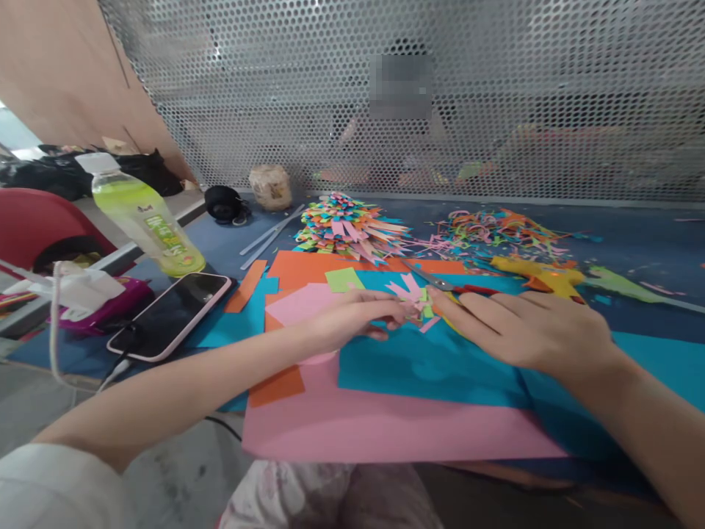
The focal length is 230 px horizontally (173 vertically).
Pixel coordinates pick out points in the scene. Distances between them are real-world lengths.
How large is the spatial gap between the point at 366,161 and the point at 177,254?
1.774 feet

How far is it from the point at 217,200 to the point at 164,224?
8.88 inches

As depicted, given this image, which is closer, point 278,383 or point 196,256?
point 278,383

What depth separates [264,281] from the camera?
13.02 inches

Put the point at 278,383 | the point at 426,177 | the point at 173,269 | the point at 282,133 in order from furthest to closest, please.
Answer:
the point at 426,177 → the point at 282,133 → the point at 173,269 → the point at 278,383

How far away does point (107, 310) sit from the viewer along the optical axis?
0.245 metres

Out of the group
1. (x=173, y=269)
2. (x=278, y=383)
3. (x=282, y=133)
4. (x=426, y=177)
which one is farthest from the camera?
(x=426, y=177)

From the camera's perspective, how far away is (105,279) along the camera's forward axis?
0.790ft

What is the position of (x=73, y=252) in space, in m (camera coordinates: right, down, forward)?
(-1.041, -0.060, 0.712)

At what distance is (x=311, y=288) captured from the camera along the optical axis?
12.89 inches

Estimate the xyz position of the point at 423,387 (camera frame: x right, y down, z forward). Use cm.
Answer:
(6.4, 15.2, 22.5)

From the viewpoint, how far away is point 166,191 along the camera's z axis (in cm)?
227.4

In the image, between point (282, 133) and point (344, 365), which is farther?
point (282, 133)

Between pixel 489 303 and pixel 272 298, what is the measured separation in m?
0.243

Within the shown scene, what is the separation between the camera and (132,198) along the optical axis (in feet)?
0.731

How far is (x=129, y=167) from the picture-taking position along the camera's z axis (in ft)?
6.636

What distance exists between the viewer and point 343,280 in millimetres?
345

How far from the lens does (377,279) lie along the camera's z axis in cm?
35.2

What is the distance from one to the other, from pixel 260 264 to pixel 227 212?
208mm

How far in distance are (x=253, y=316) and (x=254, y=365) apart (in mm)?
113

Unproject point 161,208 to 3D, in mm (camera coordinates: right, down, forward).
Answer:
(-238, -93, 255)

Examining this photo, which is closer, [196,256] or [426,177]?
[196,256]

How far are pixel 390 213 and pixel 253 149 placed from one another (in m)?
0.397
